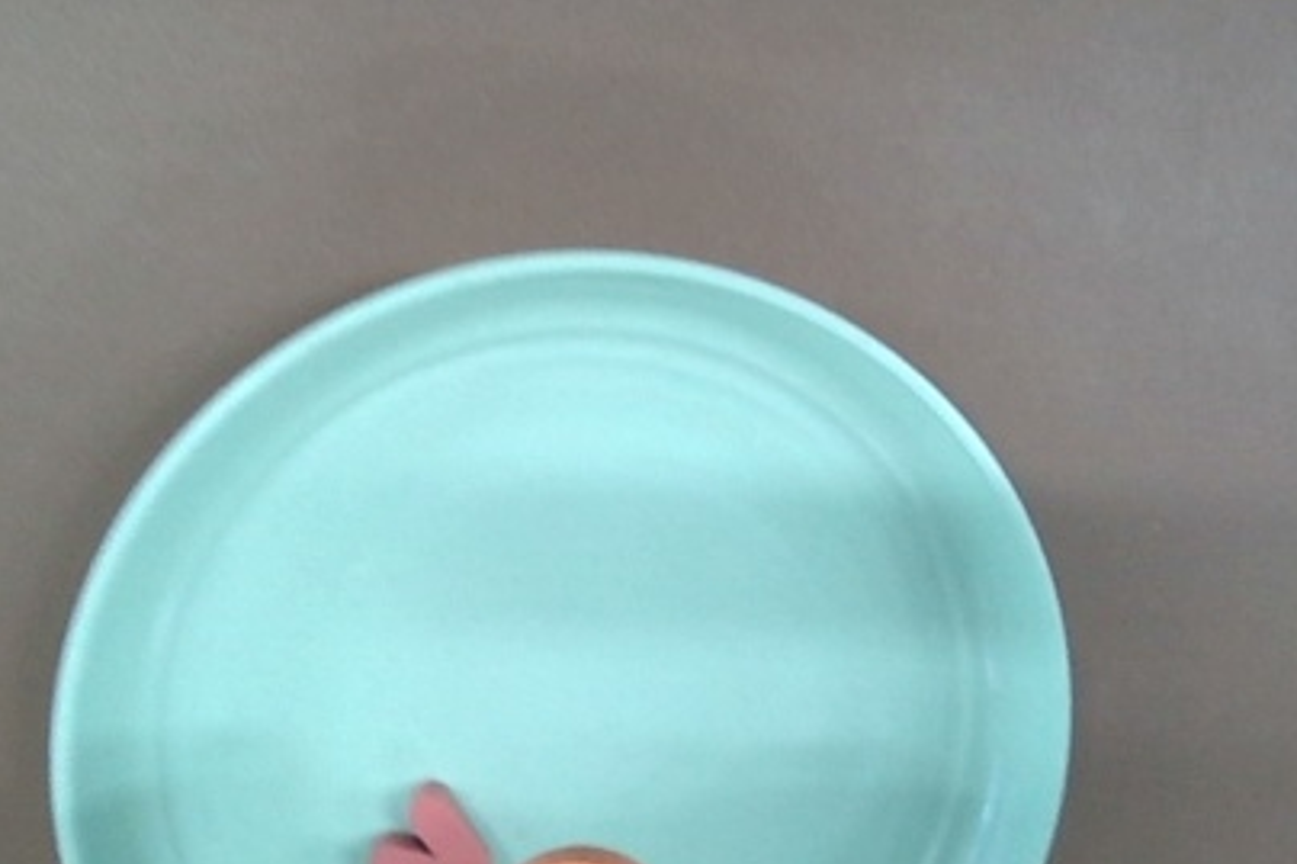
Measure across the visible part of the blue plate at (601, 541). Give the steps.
True size ~ 19.3 cm
Edge pixels: (57, 687), (1065, 672)
Size in pixels = sqrt((1065 - 57)**2 + (687 - 672)**2) = 1008 px
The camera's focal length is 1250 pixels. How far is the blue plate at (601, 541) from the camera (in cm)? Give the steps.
Depth = focal length * true size / size in pixels = 1250 * 19.3 / 1008 = 23.9 cm
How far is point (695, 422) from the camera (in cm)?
25.0
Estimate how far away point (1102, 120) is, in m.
0.26
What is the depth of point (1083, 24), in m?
0.26
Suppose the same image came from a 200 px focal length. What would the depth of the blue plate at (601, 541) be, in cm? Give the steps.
Depth = focal length * true size / size in pixels = 200 * 19.3 / 1008 = 3.8 cm
